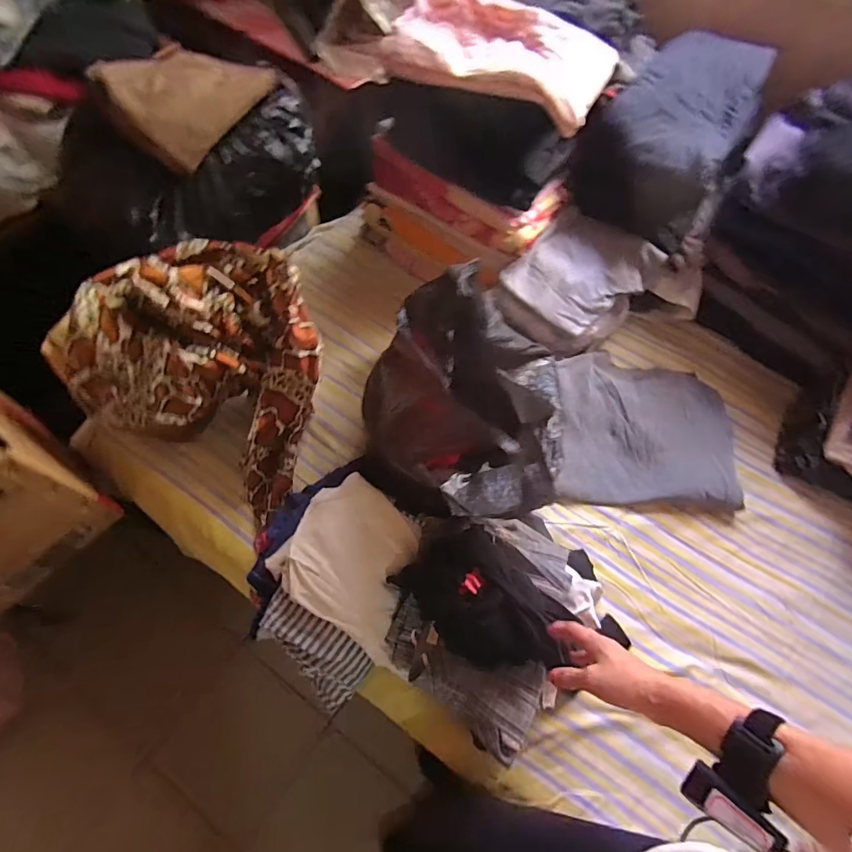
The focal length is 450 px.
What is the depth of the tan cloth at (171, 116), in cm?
86.7
